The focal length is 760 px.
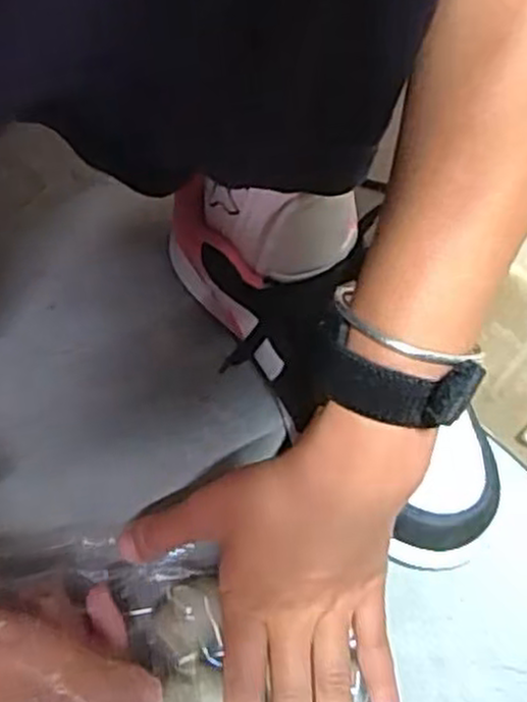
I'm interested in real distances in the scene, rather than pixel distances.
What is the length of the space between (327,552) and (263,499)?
0.032 meters

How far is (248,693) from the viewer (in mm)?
331

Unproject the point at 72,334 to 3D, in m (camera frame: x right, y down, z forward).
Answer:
(-0.117, -0.010, 0.453)

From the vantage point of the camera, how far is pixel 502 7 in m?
0.245

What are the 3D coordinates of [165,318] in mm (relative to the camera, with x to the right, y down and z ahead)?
(-62, -21, 466)

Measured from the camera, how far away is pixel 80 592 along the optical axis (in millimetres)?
356

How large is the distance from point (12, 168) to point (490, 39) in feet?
1.177

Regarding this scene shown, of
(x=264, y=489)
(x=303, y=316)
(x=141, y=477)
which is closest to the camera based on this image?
(x=264, y=489)

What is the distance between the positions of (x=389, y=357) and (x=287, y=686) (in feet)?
0.501

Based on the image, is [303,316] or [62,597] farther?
[303,316]

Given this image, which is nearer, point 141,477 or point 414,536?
point 414,536

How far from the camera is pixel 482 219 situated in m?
0.263

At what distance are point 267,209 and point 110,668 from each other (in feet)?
0.687

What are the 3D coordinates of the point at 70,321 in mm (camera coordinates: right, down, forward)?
(-119, -19, 457)

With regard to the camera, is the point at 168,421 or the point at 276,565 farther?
the point at 168,421

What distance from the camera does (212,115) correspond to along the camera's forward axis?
255mm

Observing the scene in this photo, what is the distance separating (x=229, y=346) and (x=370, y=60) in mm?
236

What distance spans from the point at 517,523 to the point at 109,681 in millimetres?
232

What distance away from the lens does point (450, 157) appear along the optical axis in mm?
260

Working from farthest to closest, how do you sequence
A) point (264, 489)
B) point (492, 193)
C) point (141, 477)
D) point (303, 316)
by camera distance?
point (141, 477), point (303, 316), point (264, 489), point (492, 193)

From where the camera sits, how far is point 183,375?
1.474 ft

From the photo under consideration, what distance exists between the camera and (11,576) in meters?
0.340

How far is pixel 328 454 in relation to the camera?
29.0 cm
